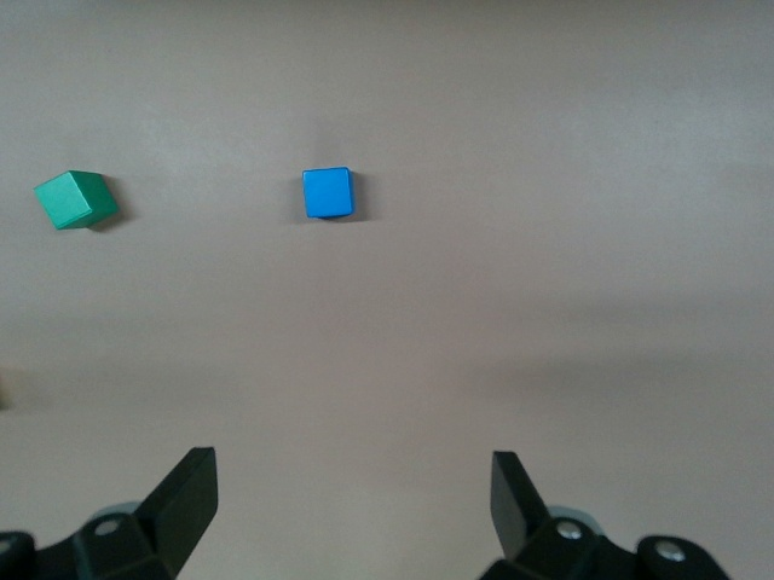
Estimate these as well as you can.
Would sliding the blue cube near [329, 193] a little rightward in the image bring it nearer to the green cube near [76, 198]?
no

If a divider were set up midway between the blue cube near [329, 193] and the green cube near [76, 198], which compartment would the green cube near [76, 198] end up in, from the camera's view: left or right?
left

